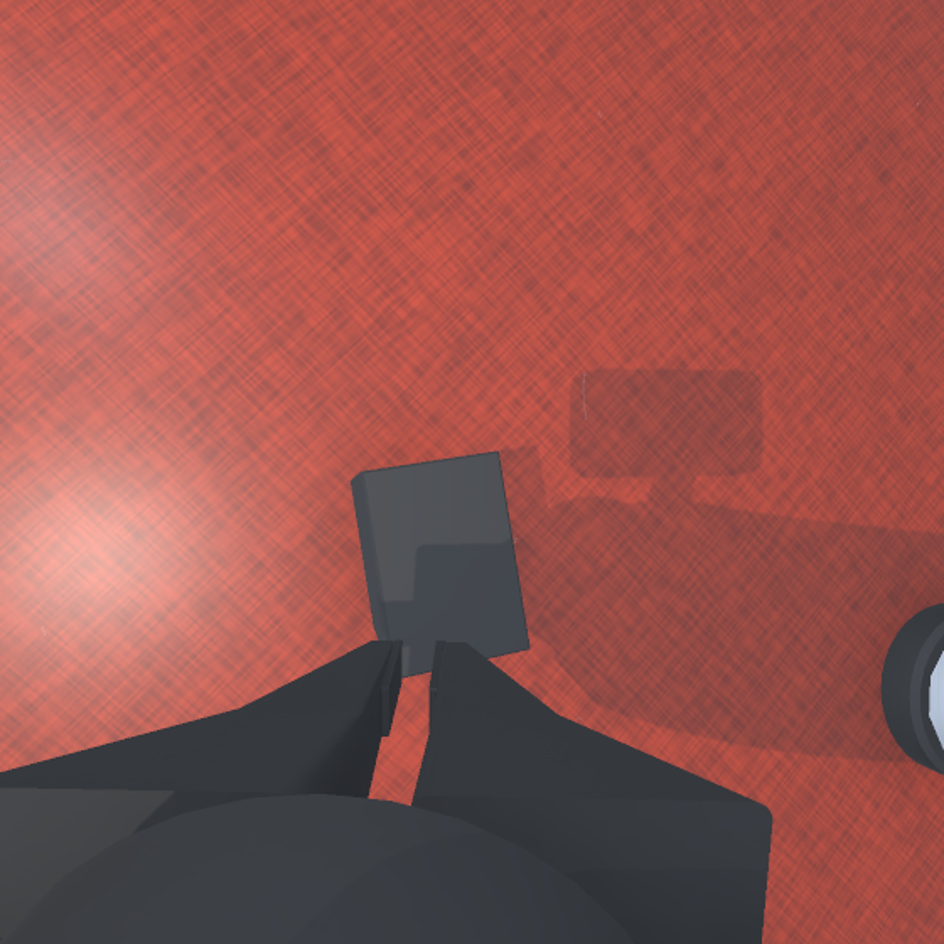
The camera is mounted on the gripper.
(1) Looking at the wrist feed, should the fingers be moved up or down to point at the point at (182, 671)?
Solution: down
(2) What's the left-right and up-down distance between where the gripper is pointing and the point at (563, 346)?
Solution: right 0.054 metres and up 0.074 metres
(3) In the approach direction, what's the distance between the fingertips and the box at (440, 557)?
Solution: ~0.070 metres
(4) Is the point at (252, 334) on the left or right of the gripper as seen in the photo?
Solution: left
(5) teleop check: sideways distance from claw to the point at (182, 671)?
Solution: left 0.108 metres
